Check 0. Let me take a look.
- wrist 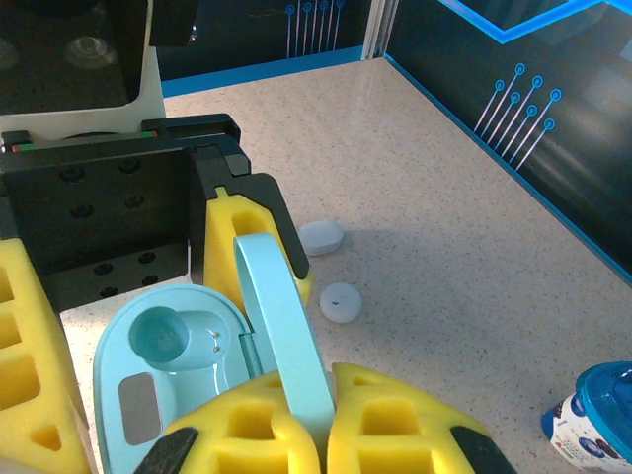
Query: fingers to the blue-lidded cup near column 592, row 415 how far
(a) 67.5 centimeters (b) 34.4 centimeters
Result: b
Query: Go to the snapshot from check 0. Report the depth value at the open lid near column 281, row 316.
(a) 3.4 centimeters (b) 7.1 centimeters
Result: b
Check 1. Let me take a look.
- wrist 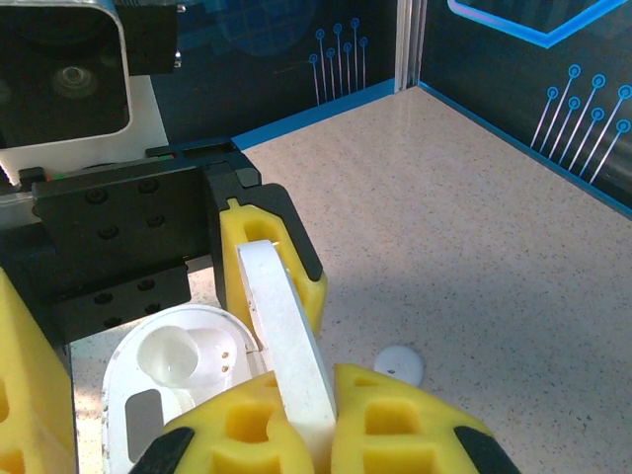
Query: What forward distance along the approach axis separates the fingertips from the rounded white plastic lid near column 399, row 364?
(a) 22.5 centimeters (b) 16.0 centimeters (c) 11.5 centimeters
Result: a
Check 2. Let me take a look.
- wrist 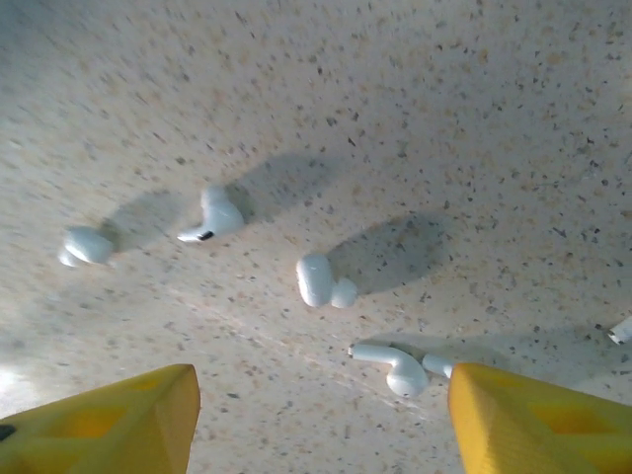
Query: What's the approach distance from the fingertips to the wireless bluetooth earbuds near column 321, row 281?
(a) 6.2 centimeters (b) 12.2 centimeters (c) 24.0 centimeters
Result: a
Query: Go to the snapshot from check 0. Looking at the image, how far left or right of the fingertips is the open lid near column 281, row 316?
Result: 0.8 centimeters to the left
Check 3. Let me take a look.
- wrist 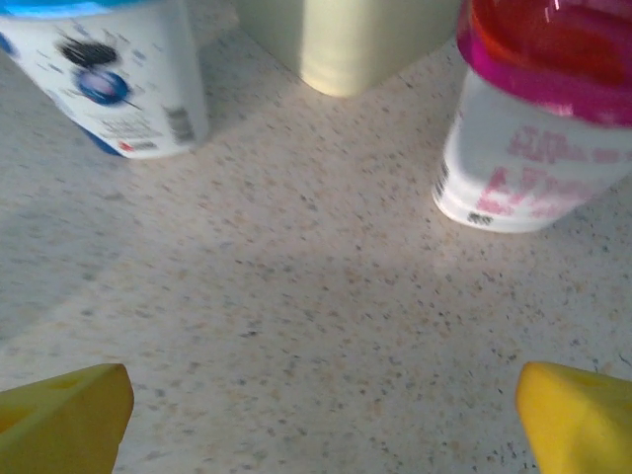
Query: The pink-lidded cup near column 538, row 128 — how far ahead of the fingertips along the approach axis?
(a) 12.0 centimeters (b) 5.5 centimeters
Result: b
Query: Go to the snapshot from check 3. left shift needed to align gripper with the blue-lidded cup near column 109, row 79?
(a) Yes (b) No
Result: a
